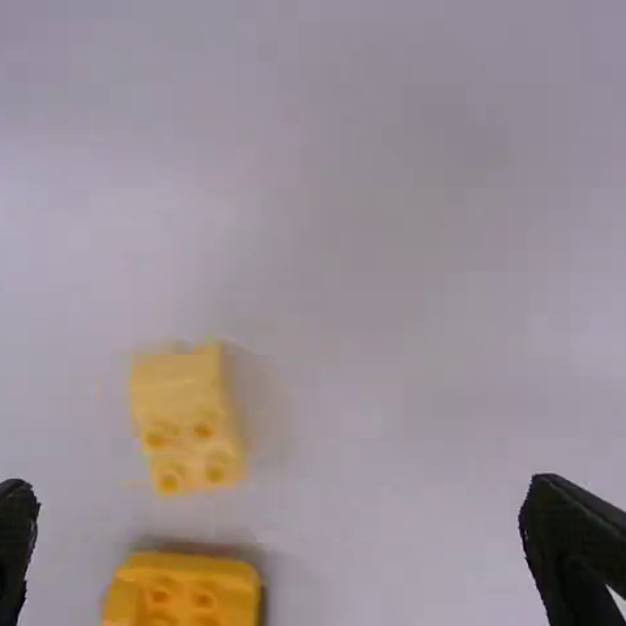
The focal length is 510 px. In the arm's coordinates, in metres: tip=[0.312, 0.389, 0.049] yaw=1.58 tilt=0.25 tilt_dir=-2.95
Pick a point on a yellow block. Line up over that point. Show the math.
Yellow block: pixel (157, 590)
Spot straight below the gripper: (294, 368)
Gap right in the image ≈ -0.048 m
Gap up in the image ≈ -0.074 m
Image right, in the arm's axes = (cos(yaw), sin(yaw)) = (cos(1.58), sin(1.58)) = (-0.009, 1.000)
Image up, in the arm's axes = (-sin(yaw), cos(yaw)) = (-1.000, -0.009)
Move = gap right × image right + gap up × image up = -0.048 × (-0.009, 1.000) + (-0.074) × (-1.000, -0.009) = (0.074, -0.047) m
New position = tip + move = (0.312, 0.389) + (0.074, -0.047) = (0.386, 0.342) m
Length of the move = √(0.074² + (-0.047)²) = 0.088 m
Already lined up (within 0.02 m)? 0.088 ≥ 0.02, so no
